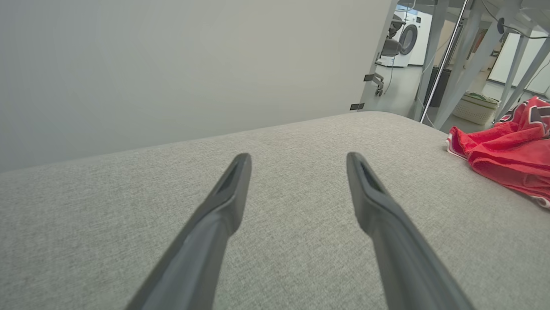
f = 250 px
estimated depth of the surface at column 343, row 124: 0.411 m
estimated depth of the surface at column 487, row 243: 0.197 m
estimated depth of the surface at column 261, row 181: 0.230 m
